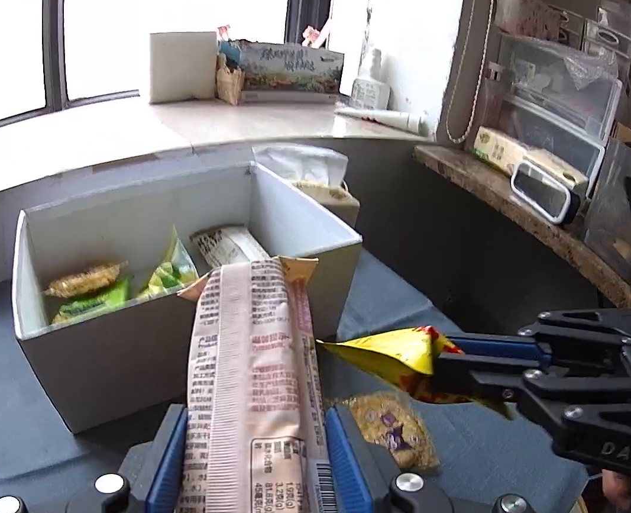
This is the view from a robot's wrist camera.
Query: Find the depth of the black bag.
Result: I can't see the black bag here.
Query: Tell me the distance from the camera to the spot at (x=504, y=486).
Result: Roughly 262 millimeters
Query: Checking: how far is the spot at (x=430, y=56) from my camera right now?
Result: Roughly 720 millimeters
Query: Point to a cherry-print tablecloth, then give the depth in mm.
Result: This image doesn't seem to have a cherry-print tablecloth in it.
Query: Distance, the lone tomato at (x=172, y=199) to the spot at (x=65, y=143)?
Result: I don't see a lone tomato.
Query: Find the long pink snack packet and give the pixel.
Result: (x=255, y=418)
